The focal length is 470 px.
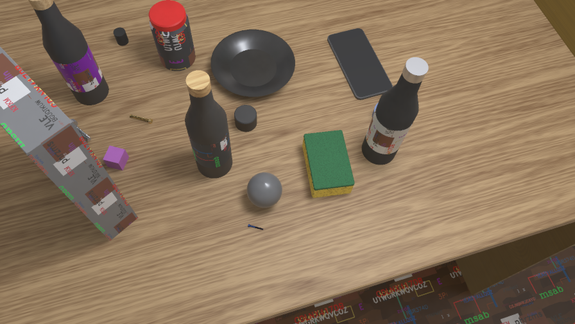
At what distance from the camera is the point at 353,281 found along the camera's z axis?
0.717m

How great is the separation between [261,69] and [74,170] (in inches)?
17.10

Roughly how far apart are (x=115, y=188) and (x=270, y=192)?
22.4 cm

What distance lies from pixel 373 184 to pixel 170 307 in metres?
0.377

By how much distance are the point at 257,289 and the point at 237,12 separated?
1.819ft

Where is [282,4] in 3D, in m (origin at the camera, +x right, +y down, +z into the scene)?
(-0.010, -0.324, 0.967)

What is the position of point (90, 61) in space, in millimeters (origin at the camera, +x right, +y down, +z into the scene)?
(-320, -164, 765)

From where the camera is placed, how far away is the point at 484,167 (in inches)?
32.15

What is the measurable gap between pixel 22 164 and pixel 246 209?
14.97 inches

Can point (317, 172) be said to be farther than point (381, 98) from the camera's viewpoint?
Yes

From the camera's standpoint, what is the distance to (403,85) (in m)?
0.638

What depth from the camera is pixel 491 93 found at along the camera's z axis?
2.916 feet

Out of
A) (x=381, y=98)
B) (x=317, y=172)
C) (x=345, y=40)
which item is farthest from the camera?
(x=345, y=40)

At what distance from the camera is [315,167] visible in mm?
759

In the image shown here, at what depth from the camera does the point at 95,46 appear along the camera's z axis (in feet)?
2.939

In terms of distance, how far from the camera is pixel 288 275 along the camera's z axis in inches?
28.21

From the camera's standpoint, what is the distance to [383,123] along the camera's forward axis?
2.313 ft

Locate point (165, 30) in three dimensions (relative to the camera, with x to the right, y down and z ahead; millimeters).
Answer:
(-203, -218, 779)

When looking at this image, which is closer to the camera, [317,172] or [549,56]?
[317,172]

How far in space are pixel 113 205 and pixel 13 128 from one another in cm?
20.9

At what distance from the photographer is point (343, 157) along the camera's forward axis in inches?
30.30

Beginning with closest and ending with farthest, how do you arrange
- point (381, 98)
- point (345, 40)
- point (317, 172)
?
point (381, 98), point (317, 172), point (345, 40)
